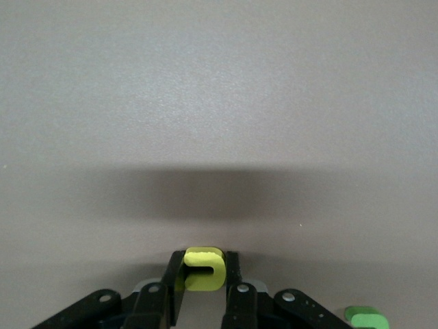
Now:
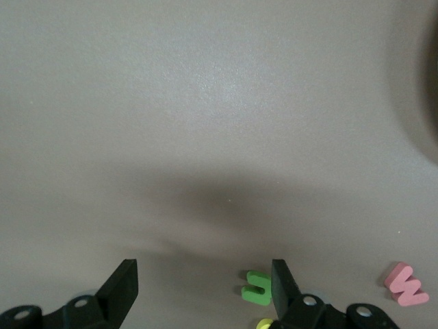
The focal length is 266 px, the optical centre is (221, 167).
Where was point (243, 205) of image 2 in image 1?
[321, 227]
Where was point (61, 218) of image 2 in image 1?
hidden
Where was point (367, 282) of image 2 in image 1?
out of view
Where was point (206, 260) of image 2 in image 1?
hidden
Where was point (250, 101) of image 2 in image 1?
[298, 88]
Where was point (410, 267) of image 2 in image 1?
out of view
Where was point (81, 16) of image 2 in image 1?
[43, 31]
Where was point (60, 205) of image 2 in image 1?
[78, 291]
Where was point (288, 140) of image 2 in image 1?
[358, 128]
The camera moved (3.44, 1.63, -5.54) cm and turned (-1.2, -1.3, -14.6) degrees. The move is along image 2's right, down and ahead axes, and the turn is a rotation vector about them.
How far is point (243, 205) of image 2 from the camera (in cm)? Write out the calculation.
Same point in image 1: (321, 227)
Lens distortion: small
Without the rotation = (321, 227) rotated by (1.2, 1.3, 14.6) degrees = (310, 246)
Shift in x = 310 - 243 = 67 px
Pixels from centre = 310 - 221 = 89 px
Depth = (focal length * move right - pixels from centre * move ahead) / shift = (266 * 3.44 - 89 * (-5.54)) / 67 = (915.04 - (-493.06)) / 67 = 1408.1 / 67 = 21.0 cm
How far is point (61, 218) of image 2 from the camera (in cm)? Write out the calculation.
Same point in image 1: hidden, so can't triangulate
Estimated depth ≈ 21.4 cm
